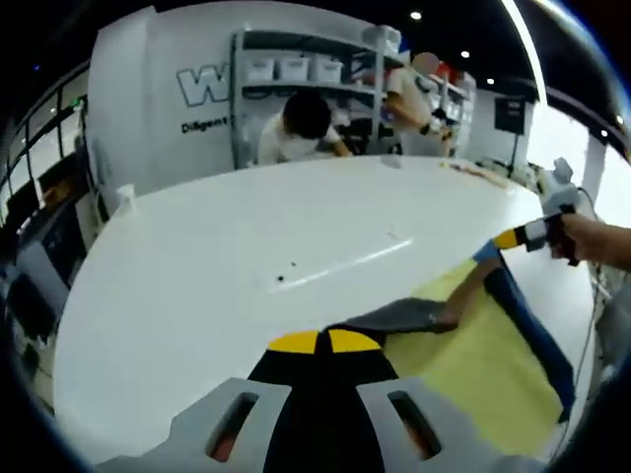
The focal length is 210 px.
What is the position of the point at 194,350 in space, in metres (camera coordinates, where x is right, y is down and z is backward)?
(-0.151, 0.135, -0.191)

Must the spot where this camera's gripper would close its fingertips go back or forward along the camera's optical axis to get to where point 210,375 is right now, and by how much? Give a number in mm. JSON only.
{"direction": "forward", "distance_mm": 44}

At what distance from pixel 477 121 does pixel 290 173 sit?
5.058 metres

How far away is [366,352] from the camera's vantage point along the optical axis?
0.087 meters

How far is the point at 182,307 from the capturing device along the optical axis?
0.784 ft

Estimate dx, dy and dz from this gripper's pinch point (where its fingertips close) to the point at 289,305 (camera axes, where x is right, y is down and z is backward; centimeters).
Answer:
(-3.9, 3.9, -14.0)

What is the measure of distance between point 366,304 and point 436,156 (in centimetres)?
154.2

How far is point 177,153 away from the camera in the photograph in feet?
5.810

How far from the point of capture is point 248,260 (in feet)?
1.094

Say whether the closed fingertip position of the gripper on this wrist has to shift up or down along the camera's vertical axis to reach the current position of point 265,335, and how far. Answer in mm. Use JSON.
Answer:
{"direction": "down", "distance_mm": 65}

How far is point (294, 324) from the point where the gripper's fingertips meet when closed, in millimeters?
132

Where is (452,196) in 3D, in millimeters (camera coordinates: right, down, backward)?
(478, -150, -646)

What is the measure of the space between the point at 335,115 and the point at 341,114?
86 mm

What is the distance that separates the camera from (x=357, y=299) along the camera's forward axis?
0.277m

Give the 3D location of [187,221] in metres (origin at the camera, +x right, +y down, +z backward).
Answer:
(-0.320, -0.040, -0.431)

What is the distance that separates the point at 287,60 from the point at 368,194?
174.6cm

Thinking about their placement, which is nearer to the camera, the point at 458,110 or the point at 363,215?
the point at 363,215

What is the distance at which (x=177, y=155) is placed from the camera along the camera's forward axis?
1.783 meters

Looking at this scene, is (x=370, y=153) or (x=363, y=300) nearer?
(x=363, y=300)

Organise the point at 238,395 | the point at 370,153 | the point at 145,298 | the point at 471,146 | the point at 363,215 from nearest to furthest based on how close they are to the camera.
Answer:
1. the point at 238,395
2. the point at 145,298
3. the point at 363,215
4. the point at 370,153
5. the point at 471,146

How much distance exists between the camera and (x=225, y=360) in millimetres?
189

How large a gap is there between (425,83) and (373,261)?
5.080ft

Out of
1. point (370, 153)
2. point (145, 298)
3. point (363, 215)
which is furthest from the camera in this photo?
point (370, 153)

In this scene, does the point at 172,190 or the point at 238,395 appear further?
the point at 172,190

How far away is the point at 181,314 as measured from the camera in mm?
229

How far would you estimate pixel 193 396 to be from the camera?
0.467ft

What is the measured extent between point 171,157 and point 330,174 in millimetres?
2076
